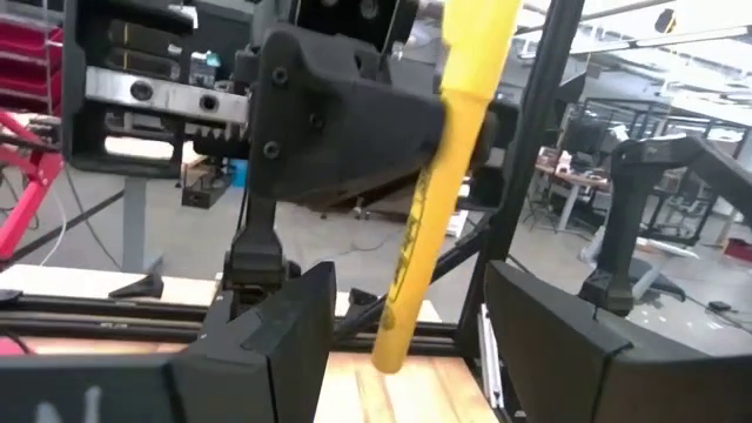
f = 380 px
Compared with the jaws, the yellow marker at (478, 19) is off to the right.
